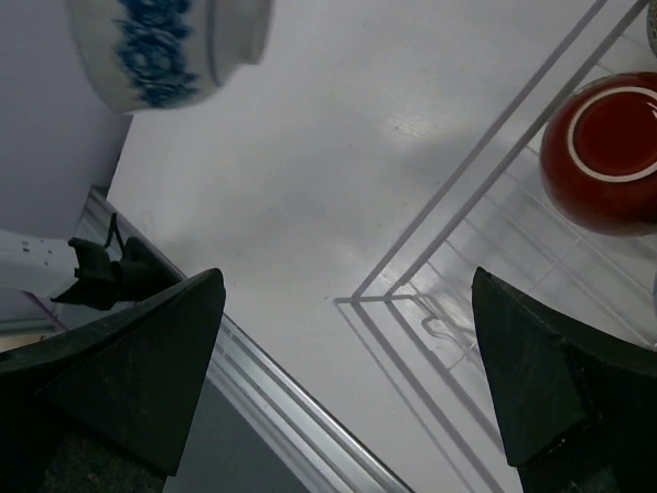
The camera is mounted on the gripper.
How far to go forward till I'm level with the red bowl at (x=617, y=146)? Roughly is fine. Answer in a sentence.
Only counting the approach direction, the red bowl at (x=617, y=146) is forward of the fingertip plane by 12 centimeters.
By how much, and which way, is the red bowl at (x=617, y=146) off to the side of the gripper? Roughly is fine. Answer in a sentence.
The sideways correction needed to align the end effector with the red bowl at (x=617, y=146) is 16 centimeters to the right.
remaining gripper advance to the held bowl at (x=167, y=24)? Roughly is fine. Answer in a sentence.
Moving straight along its axis, the tool tip reaches the level of the held bowl at (x=167, y=24) after 8 centimeters.
